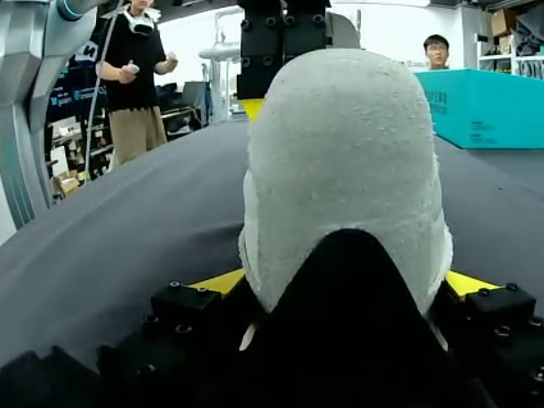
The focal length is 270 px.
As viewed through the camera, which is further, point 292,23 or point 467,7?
point 467,7

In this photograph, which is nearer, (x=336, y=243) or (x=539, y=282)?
(x=336, y=243)

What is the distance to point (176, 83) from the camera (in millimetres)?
4422

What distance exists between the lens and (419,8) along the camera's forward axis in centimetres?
331.5

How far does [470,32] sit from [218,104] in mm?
4635

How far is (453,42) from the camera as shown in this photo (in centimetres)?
336.8

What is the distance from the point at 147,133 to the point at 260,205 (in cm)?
166.2

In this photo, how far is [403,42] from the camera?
3633 millimetres

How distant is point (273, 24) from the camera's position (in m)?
0.112

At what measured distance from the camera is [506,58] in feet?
7.998

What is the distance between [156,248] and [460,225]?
24.5cm

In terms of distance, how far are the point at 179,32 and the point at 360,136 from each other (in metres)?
5.811

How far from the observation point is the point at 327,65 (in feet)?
0.244

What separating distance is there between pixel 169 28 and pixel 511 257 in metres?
6.049

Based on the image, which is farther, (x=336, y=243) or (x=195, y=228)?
(x=195, y=228)

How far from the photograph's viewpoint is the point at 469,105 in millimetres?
321

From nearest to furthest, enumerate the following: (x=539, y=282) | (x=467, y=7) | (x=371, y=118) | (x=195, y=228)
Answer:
(x=371, y=118) < (x=539, y=282) < (x=195, y=228) < (x=467, y=7)

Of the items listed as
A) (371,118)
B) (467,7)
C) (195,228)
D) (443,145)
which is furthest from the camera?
(467,7)

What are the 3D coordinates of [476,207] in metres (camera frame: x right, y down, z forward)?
(0.180, 0.008, 0.190)

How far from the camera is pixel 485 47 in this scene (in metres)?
3.069

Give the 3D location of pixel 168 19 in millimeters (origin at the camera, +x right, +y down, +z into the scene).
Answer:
(-2433, -3562, 4326)

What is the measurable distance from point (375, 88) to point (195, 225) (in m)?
0.202

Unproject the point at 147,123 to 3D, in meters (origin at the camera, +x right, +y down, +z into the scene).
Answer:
(-0.793, -0.455, 1.490)
